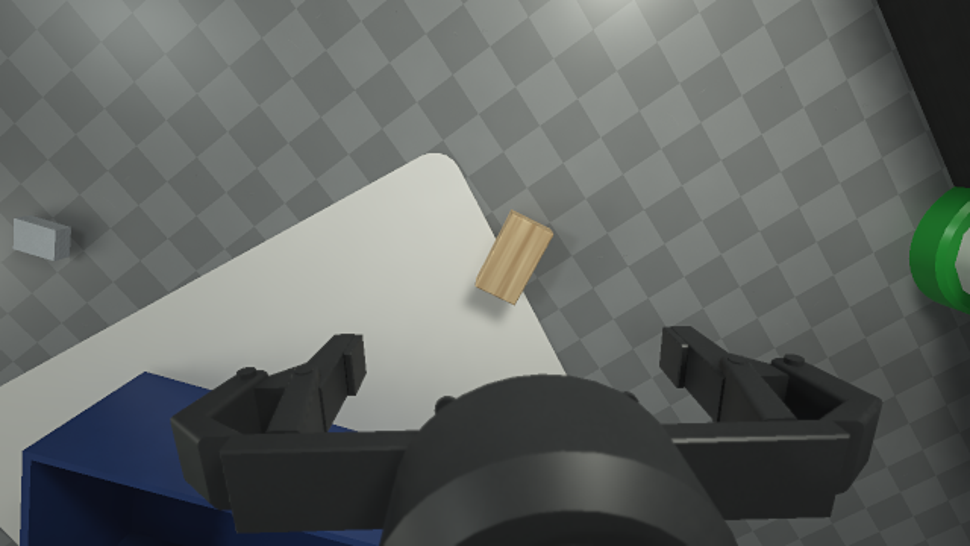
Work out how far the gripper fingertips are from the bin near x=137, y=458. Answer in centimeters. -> Around 25 centimeters to the bin near x=137, y=458.
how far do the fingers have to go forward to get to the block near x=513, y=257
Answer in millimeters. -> Roughly 133 millimeters ahead of the tips.
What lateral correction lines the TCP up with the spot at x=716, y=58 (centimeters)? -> Just about 13 centimeters right.
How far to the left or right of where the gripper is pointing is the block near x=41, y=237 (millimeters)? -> 296 millimeters left to line up with the block near x=41, y=237.
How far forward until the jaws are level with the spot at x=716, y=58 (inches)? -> 6 inches more.
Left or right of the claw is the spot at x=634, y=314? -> My answer: right.
